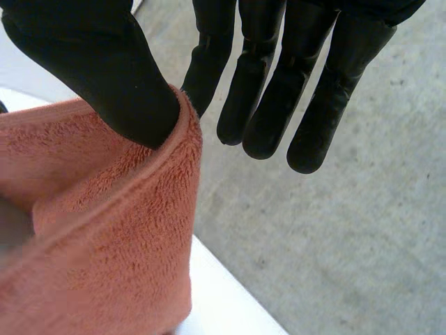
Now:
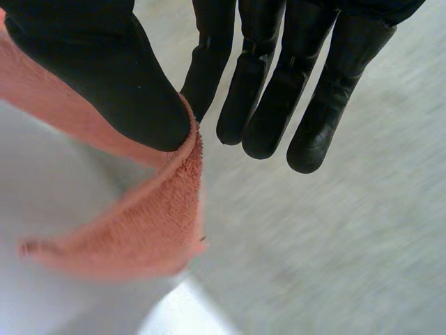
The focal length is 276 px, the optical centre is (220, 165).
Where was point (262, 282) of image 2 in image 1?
[333, 303]
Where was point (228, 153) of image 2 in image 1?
[287, 182]
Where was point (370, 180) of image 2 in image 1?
[436, 199]
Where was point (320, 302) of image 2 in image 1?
[396, 323]
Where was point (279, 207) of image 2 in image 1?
[343, 230]
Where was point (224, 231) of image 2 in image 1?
[290, 255]
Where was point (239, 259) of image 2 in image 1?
[308, 281]
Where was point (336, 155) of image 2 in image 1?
[397, 177]
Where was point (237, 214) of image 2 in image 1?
[302, 238]
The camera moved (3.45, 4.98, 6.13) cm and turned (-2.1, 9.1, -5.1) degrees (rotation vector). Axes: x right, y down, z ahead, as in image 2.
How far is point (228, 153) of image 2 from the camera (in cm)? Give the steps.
In image 1: (287, 182)
Lens distortion: small
Without the rotation = (287, 182) rotated by (2.1, -9.1, 5.1) degrees = (241, 175)
Shift in y = 175 - 153 = 22 px
Pixels from centre = 175 - 165 = 10 px
Depth = (focal length * move down - pixels from centre * move ahead) / shift = (276 * 4.98 - 10 * 6.13) / 22 = (1374.48 - 61.3) / 22 = 1313.18 / 22 = 59.7 cm
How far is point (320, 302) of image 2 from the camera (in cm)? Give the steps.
In image 1: (396, 323)
Lens distortion: small
Without the rotation = (396, 323) rotated by (2.1, -9.1, 5.1) degrees = (325, 310)
Shift in y = 310 - 302 = 8 px, too small to triangulate
Depth by eye ≈ 53.2 cm
